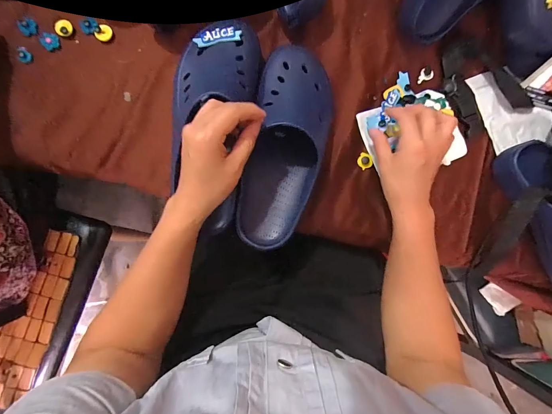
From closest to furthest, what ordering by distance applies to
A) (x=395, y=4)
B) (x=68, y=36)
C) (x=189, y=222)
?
1. (x=189, y=222)
2. (x=68, y=36)
3. (x=395, y=4)

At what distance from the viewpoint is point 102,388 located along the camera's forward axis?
0.246m

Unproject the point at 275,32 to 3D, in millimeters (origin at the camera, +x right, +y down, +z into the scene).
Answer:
(-2, -276, 463)

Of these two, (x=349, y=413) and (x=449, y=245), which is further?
(x=449, y=245)

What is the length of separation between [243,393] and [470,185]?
1.442 ft

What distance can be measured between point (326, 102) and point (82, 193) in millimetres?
853

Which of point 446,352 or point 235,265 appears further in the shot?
point 235,265

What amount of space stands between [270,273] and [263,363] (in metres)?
0.222

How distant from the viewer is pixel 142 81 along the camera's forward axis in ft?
1.456

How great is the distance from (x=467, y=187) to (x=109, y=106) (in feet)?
1.822

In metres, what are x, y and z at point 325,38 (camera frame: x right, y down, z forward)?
(0.077, -0.268, 0.466)

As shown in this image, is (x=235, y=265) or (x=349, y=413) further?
(x=235, y=265)

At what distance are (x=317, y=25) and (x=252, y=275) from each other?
0.419 metres

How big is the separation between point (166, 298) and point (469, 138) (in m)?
0.501

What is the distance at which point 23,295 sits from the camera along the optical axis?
20.95 inches

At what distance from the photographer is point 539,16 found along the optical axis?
389 millimetres

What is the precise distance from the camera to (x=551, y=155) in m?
0.428

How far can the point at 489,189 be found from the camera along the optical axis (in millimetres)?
462

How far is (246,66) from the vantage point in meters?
0.388

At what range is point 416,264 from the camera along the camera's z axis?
38.4 centimetres

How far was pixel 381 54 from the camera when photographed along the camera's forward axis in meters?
0.477

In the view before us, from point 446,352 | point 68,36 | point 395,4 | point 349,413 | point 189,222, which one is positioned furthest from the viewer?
point 395,4

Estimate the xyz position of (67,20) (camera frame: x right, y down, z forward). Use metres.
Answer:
(-0.314, -0.281, 0.431)
